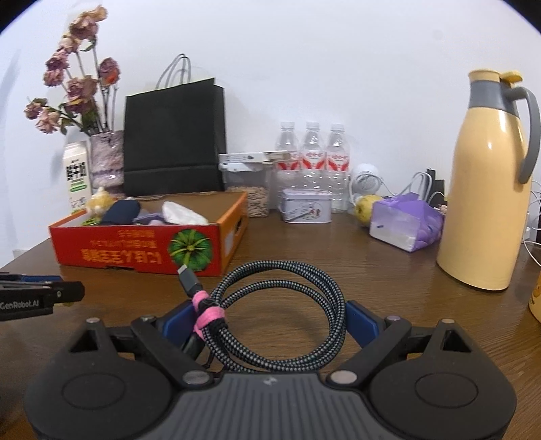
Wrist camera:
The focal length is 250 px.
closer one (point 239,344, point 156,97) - Point 239,344
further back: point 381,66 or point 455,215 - Point 381,66
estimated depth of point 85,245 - 31 centimetres
